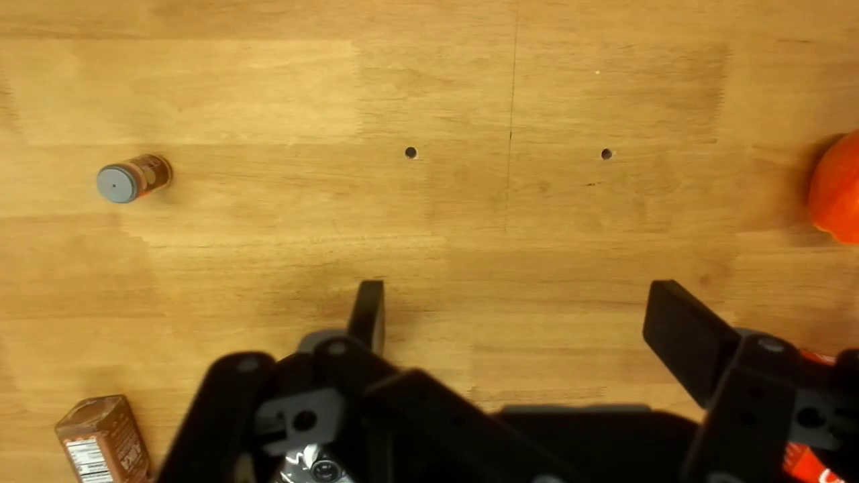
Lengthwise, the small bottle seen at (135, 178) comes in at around six centimetres.
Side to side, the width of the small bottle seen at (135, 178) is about three centimetres.
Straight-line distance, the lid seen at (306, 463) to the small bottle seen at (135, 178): twenty-five centimetres.
